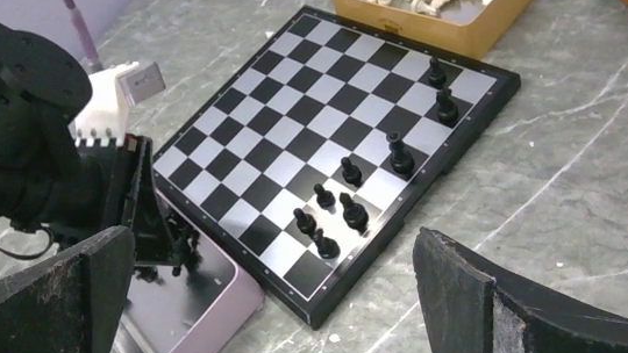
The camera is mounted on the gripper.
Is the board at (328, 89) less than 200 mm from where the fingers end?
Nope
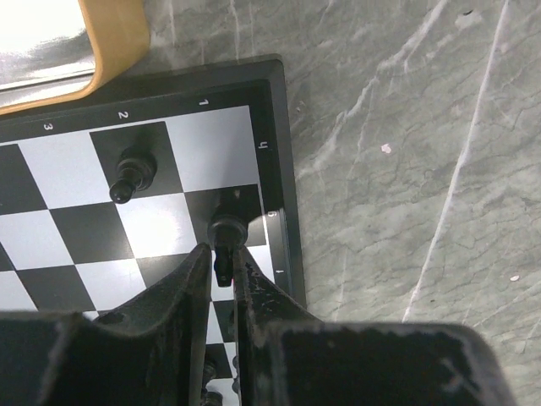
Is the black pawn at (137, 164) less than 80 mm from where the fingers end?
Yep
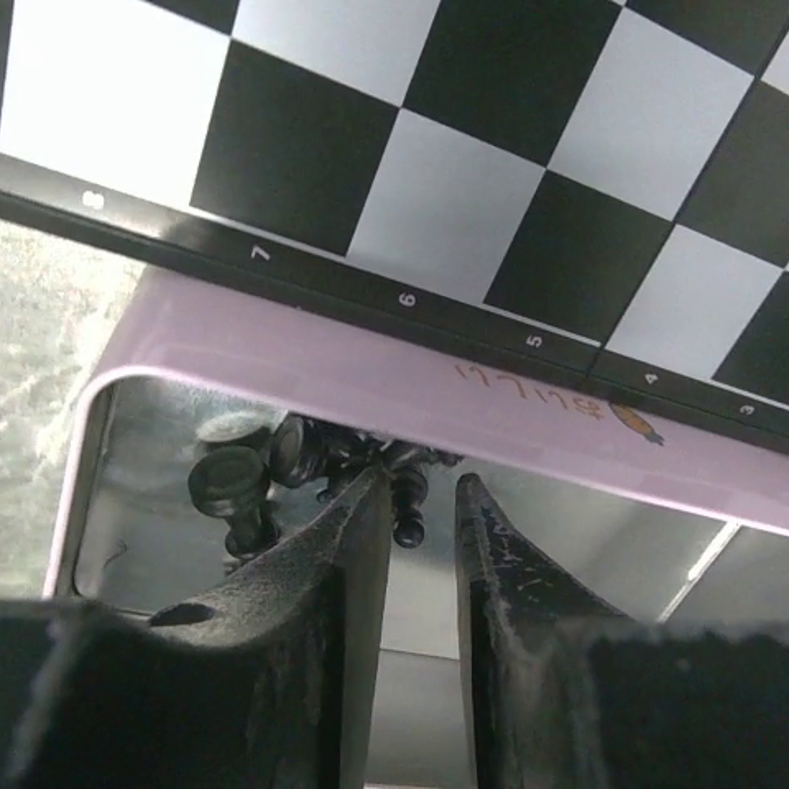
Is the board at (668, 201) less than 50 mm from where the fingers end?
Nope
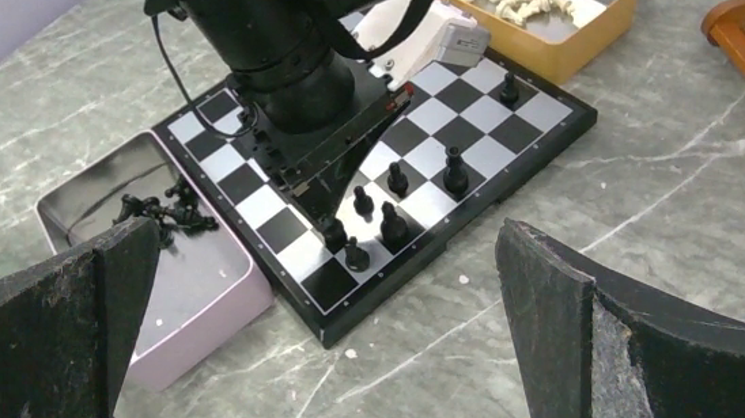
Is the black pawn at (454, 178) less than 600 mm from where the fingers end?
Yep
